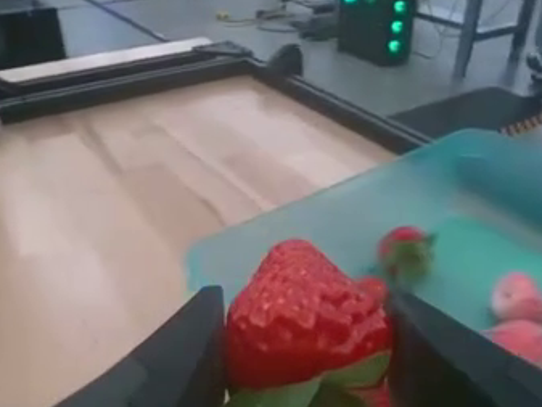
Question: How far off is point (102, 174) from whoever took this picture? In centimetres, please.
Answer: That's 45.9 cm.

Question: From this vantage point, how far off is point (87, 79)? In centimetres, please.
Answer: Approximately 61.6 cm.

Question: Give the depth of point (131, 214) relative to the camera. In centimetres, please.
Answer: Around 40.7 cm.

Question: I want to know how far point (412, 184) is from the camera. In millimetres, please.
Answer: I'd estimate 362 mm.

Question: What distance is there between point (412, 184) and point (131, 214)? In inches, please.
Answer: Roughly 8.4 in.

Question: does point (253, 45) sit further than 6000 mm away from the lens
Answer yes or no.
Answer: No

